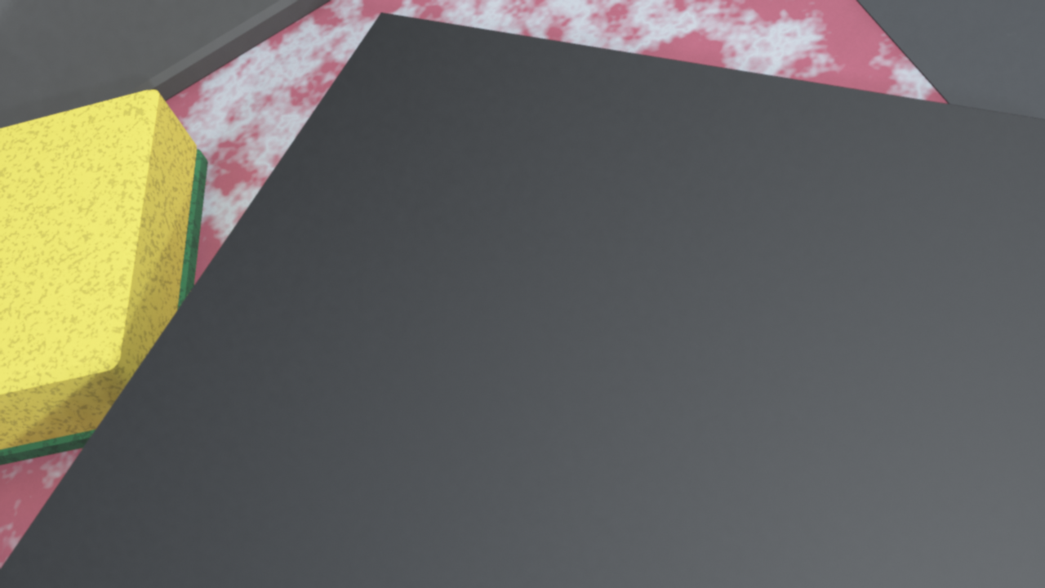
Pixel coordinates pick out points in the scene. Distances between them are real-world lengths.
[INFO] line length the point at [743, 60] to the point at [705, 205]: 9.7 cm.
[INFO] direct distance the point at [499, 456]–the point at [749, 350]: 5.1 cm.
[INFO] the point at [743, 60] or the point at [907, 348] farther away: The point at [743, 60].
[INFO] nearer to lens (the point at [705, 205] / the point at [95, 86]): The point at [705, 205].
[INFO] range to the point at [499, 456]: 25.2 cm.
[INFO] the point at [749, 350] range from camera: 25.0 cm.
[INFO] depth at the point at [447, 283]: 28.0 cm.
